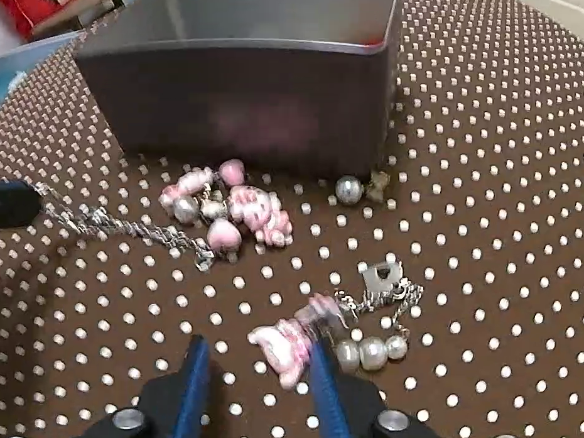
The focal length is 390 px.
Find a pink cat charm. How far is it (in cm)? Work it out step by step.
Location: (284, 345)
Edge pixels: (269, 326), (303, 371)
Size in pixels = √((303 - 269)² + (371 - 326)²) = 56 px
Actual size ≈ 2.1 cm
Distance from the camera = focal length × actual size / size in pixels = 390 × 2.1 / 56 = 14.6 cm
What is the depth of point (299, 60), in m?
0.121
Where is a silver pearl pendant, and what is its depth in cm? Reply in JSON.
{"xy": [372, 347], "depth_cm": 13.1}
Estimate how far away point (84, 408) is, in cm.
13.9
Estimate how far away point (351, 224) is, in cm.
16.5
